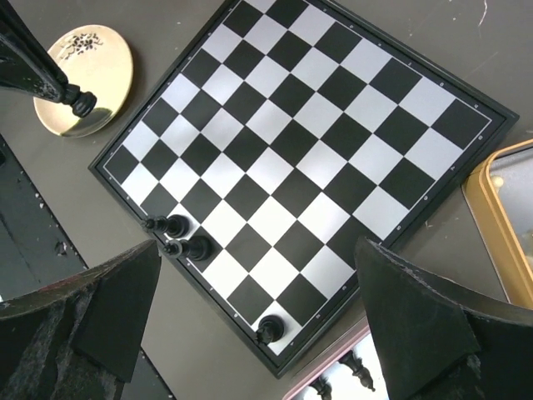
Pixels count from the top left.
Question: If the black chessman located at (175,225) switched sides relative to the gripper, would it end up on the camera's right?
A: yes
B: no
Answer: A

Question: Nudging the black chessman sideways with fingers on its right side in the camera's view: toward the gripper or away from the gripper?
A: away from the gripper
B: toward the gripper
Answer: A

